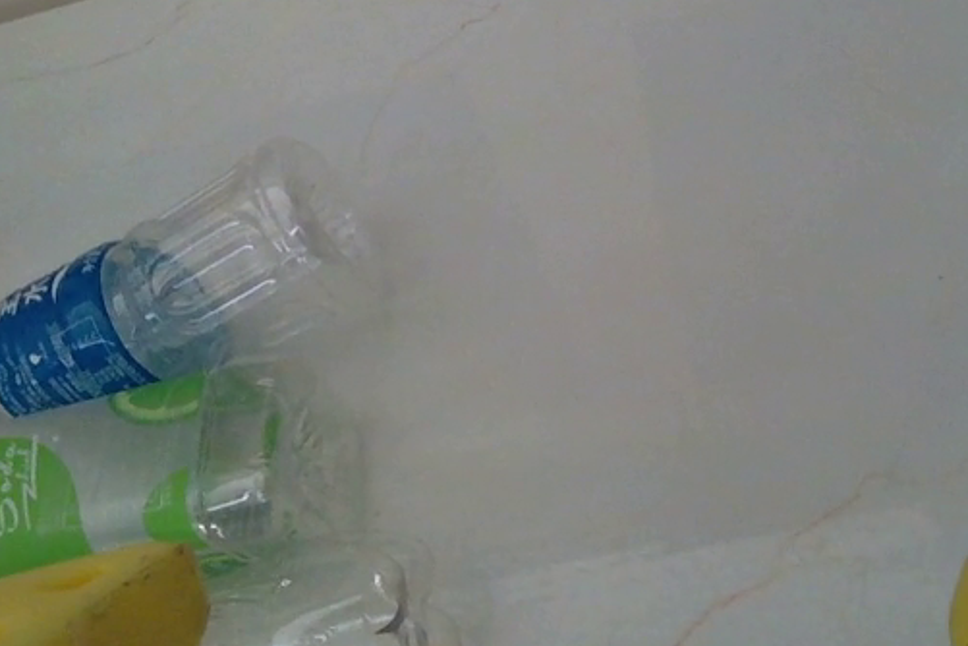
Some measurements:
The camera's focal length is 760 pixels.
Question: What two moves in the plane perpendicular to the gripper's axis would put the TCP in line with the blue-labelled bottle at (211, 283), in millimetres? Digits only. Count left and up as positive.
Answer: (+114, -26)

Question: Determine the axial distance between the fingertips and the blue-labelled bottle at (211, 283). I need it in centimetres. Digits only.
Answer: 14.5

